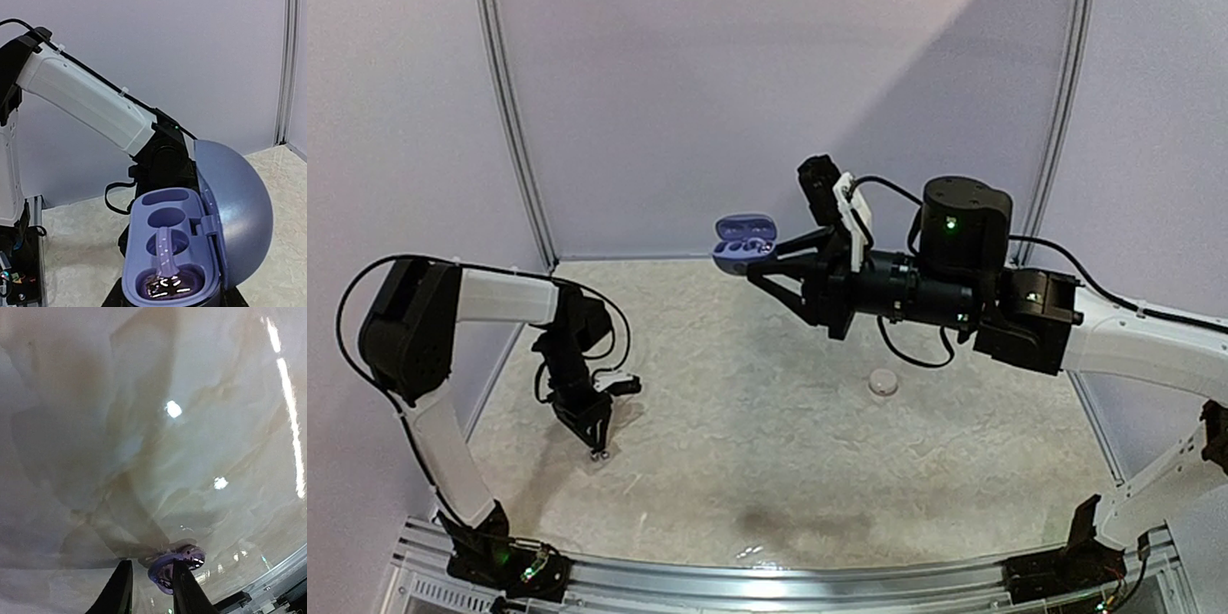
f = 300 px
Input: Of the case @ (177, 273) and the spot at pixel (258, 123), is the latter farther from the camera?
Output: Yep.
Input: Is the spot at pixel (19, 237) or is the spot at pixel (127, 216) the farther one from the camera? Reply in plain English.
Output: The farther one is the spot at pixel (127, 216).
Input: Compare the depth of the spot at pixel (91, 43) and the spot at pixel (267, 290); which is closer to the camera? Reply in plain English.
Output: The spot at pixel (267, 290) is nearer.
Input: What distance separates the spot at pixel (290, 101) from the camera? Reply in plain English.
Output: Looks like 80.8 cm.
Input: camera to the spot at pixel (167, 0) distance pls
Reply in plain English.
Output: That's 59.2 cm.
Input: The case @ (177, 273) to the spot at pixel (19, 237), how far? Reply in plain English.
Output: I get 46.6 cm.
